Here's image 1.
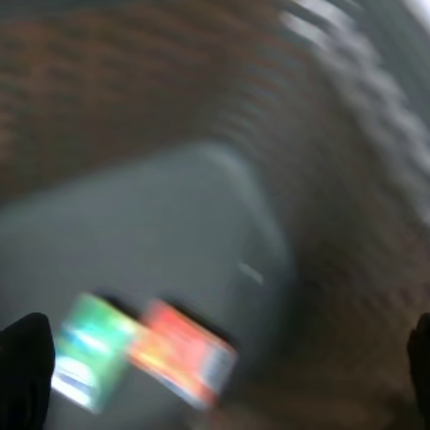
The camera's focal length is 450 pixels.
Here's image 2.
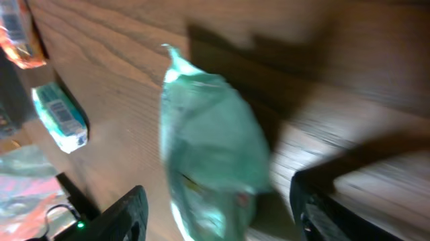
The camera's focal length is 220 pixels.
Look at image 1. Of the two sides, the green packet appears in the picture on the left.
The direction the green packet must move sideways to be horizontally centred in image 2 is right.
